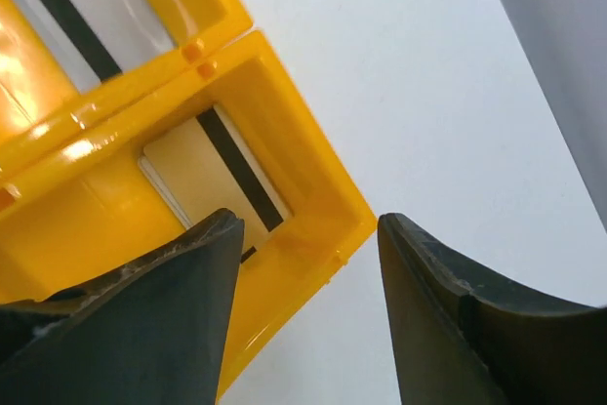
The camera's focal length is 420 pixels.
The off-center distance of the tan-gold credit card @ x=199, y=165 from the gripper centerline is 6.7 cm to the left.
